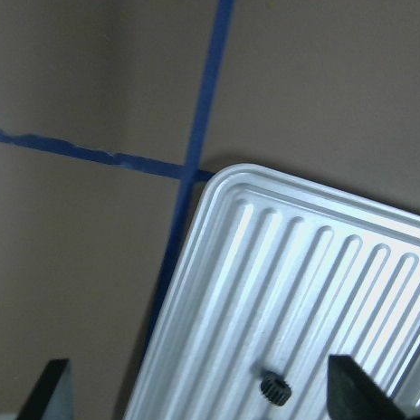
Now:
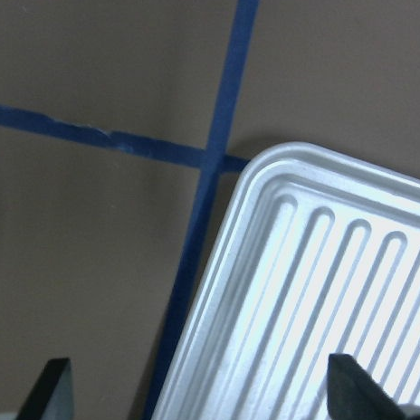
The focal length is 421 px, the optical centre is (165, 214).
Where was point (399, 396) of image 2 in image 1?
[330, 344]
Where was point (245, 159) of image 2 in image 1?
[212, 173]
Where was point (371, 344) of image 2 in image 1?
[308, 307]
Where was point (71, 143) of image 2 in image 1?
[88, 161]
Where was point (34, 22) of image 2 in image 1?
[59, 76]
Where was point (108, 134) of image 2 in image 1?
[113, 155]
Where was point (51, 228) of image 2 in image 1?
[75, 220]
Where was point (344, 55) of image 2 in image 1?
[286, 95]
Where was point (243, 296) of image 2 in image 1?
[211, 270]
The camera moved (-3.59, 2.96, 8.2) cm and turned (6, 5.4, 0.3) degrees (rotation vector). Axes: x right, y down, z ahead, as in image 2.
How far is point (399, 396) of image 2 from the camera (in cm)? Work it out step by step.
Match in image 1: (330, 344)
Lens distortion: small
With the camera's turn undone = (330, 344) rotated by (-6, -5.4, -0.3) degrees = (292, 388)
Shift in x = 292 - 399 = -107 px
Pixels from centre = 292 - 165 = 127 px
Depth = (focal length * move right - pixels from centre * move ahead) / shift = (421 * (-3.59) - 127 * 8.2) / (-107) = (-1511.39 - 1041.4) / (-107) = -2552.79 / (-107) = 23.9 cm
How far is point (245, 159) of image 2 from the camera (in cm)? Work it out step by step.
Match in image 1: (212, 173)
Lens distortion: small
With the camera's turn undone = (212, 173) rotated by (-6, -5.4, -0.3) degrees = (172, 217)
Shift in x = 172 - 245 = -73 px
Pixels from centre = 172 - 165 = 7 px
Depth = (focal length * move right - pixels from centre * move ahead) / shift = (421 * (-3.59) - 7 * 8.2) / (-73) = (-1511.39 - 57.4) / (-73) = -1568.79 / (-73) = 21.5 cm
